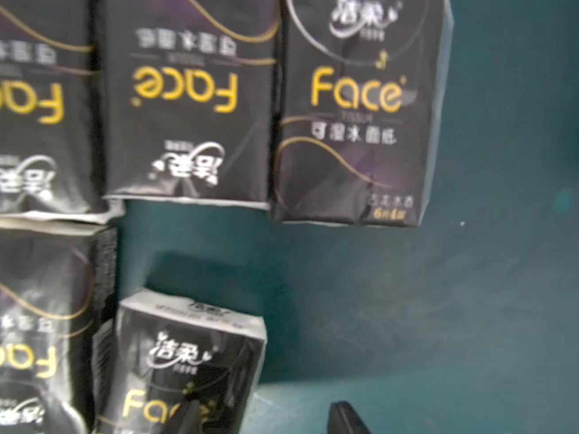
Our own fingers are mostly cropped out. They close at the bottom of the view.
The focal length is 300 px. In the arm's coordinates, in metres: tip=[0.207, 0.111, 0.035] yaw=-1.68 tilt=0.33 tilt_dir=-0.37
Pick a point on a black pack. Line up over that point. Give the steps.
Black pack: pixel (173, 362)
Where the gripper would land: (250, 420)
Gap right in the picture ~ -0.024 m
Gap up in the picture ~ 0.020 m
Picture right, in the arm's axes = (cos(yaw), sin(yaw)) = (cos(-1.68), sin(-1.68)) = (-0.109, -0.994)
Picture up, in the arm's axes = (-sin(yaw), cos(yaw)) = (0.994, -0.109)
Move = gap right * picture right + gap up * picture up = -0.024 * (-0.109, -0.994) + 0.020 * (0.994, -0.109) = (0.022, 0.022) m
Target = tip + move = (0.207, 0.111) + (0.022, 0.022) = (0.229, 0.133) m
Length of the move = sqrt(0.022**2 + 0.022**2) = 0.031 m
Lined up to begin with (within 0.02 m)? 0.031 >= 0.02, so no
